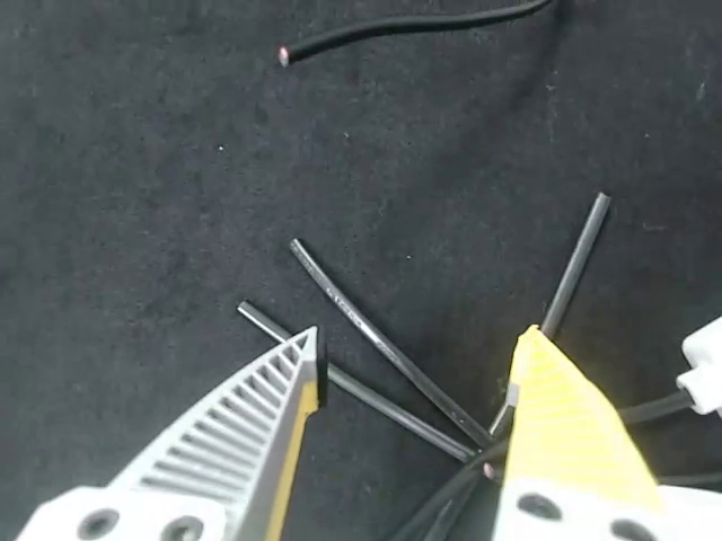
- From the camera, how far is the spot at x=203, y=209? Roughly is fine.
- Around 0.18 m.
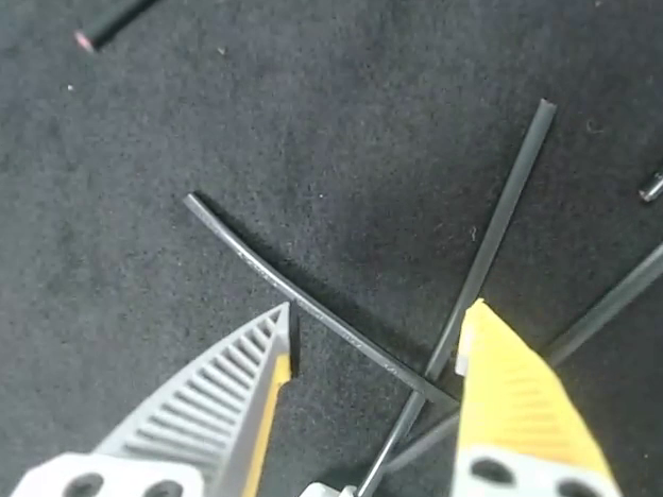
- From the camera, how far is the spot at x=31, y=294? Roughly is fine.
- Around 0.15 m.
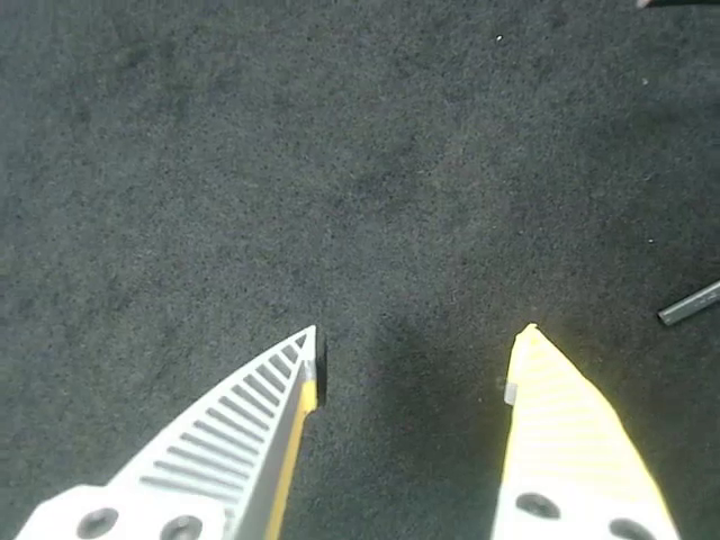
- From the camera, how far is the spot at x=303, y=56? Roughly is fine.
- Around 0.16 m.
